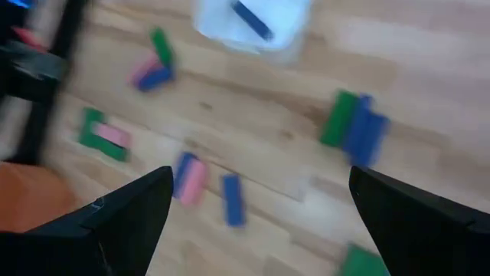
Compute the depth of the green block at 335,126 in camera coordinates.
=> 12.8 inches
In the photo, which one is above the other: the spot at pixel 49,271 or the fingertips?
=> the fingertips
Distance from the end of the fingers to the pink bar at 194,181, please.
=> 11.9 inches
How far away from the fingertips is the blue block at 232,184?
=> 10.6 inches
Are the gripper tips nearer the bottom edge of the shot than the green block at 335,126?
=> yes
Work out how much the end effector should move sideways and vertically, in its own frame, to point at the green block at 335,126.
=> 4.3 inches to the right, 1.8 inches down
